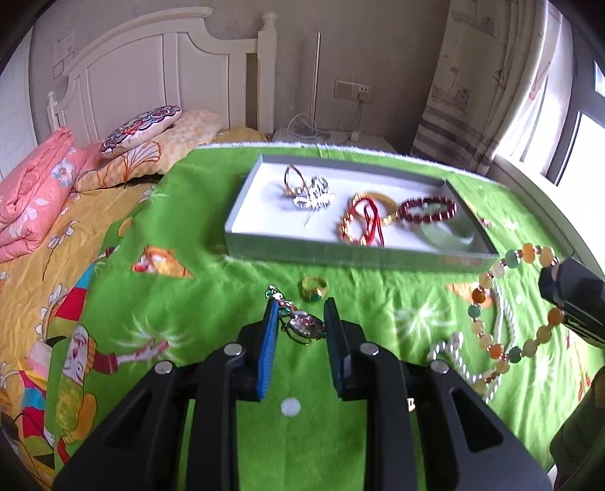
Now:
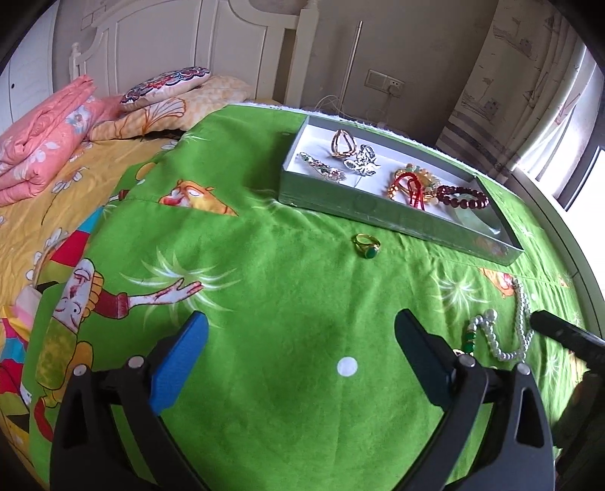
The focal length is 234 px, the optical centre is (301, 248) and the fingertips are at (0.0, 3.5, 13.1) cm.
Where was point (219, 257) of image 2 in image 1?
[180, 317]
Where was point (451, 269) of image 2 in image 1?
[410, 295]
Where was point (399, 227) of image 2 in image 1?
[350, 263]
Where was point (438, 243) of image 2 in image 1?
[397, 269]
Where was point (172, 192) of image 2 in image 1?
[141, 259]
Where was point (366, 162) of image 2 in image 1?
[320, 194]
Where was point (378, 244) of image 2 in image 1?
[324, 286]
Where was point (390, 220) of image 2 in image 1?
[338, 259]
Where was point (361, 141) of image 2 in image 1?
[315, 171]
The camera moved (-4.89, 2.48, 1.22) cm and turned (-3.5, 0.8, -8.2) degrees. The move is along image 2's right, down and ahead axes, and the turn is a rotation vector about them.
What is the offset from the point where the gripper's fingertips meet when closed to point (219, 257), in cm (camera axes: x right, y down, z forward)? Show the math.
Match in image 1: (180, 317)
Lens distortion: too large to triangulate
Depth ~ 15.1 cm
Right of the camera ~ -5.5 cm
Down from the camera ~ 0.6 cm
Offset = (right, down, depth) - fingertips = (-5.5, 0.6, 15.1) - (0.0, 3.5, 13.1) = (-5.5, -2.9, 2.0) cm
Would the fingertips close on that exact spot? no
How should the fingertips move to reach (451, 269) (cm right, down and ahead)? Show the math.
Match in image 1: (410, 295)
Lens distortion: too large to triangulate
Depth ~ 18.4 cm
Right of the camera ~ 13.9 cm
Down from the camera ~ 1.9 cm
Offset = (right, down, depth) - fingertips = (13.9, 1.9, 18.4) - (0.0, 3.5, 13.1) = (13.9, -1.6, 5.3) cm
Would the fingertips close on that exact spot? no
